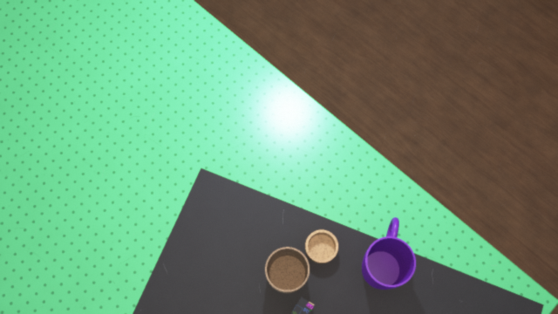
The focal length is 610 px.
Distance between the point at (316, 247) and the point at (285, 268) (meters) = 0.059 m
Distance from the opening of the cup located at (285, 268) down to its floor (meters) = 0.052 m
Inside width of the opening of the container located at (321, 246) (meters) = 0.043 m
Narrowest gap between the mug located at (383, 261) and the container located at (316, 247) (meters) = 0.040 m
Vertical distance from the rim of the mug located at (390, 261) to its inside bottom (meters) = 0.089 m
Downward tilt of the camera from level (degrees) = 72°
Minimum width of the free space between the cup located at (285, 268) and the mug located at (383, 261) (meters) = 0.078 m
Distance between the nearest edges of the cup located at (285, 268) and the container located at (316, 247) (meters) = 0.010 m
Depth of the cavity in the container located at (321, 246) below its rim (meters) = 0.017 m
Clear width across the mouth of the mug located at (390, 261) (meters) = 0.066 m
